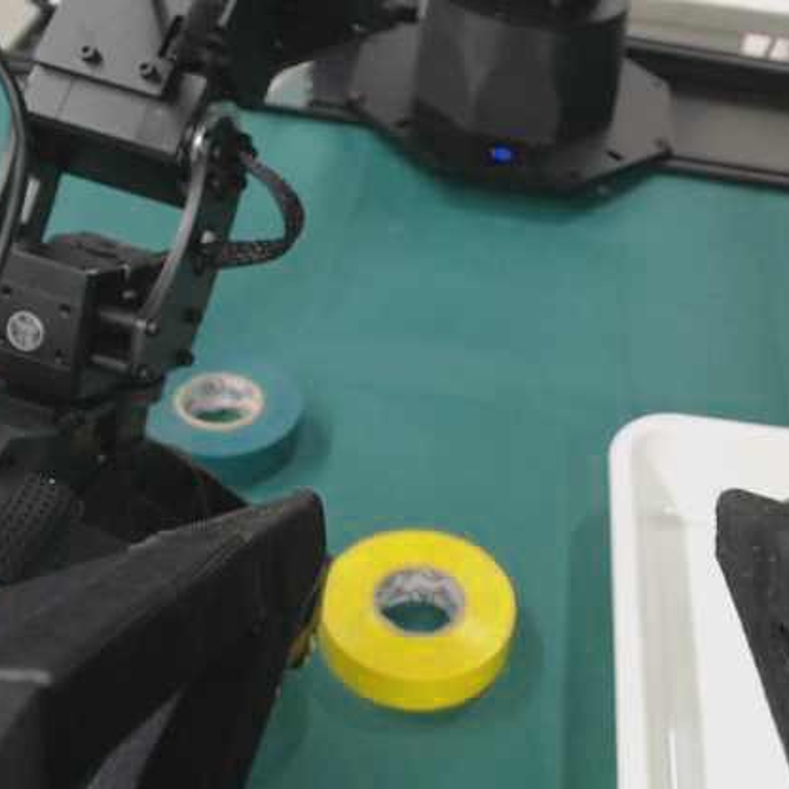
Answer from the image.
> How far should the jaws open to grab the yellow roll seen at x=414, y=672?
The width of the yellow roll seen at x=414, y=672 is 6.9 cm.
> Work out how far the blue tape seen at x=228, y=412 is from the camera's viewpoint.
The range from the camera to the blue tape seen at x=228, y=412 is 53.4 cm.
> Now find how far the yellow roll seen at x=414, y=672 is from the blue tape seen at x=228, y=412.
The straight-line distance between the blue tape seen at x=228, y=412 and the yellow roll seen at x=414, y=672 is 16.7 cm.
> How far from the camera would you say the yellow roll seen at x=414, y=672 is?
From where the picture was taken, the yellow roll seen at x=414, y=672 is about 43.3 cm away.
